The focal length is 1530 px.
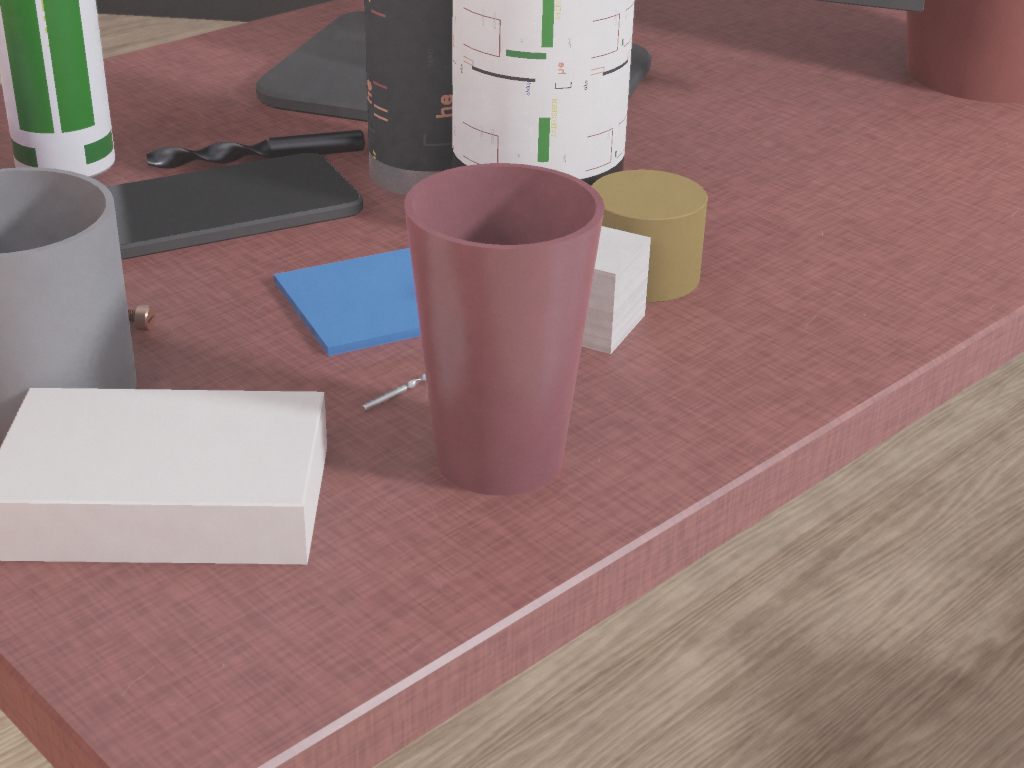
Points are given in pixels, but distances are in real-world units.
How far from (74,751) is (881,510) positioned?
1.715 m

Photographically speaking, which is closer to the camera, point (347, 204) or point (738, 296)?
point (738, 296)

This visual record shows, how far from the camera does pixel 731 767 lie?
1.665m

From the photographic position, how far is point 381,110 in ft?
2.640

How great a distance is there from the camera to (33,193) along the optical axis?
641 millimetres

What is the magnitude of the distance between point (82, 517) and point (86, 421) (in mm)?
53

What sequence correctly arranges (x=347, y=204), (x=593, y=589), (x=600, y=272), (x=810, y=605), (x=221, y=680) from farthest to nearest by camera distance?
(x=810, y=605), (x=347, y=204), (x=600, y=272), (x=593, y=589), (x=221, y=680)

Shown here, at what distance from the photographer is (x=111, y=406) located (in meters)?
0.588

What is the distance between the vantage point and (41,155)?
809mm

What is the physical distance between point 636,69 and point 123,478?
1.721ft

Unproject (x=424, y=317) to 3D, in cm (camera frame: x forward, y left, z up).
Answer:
(56.1, 3.2, 2.4)

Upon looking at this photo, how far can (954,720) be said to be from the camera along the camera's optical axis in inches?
68.24

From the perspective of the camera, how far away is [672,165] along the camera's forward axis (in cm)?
86.3

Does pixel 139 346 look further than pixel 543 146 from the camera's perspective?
No

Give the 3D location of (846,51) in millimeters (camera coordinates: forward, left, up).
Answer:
(1031, -226, 225)

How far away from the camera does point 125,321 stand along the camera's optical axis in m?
0.630

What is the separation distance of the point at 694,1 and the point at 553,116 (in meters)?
0.434
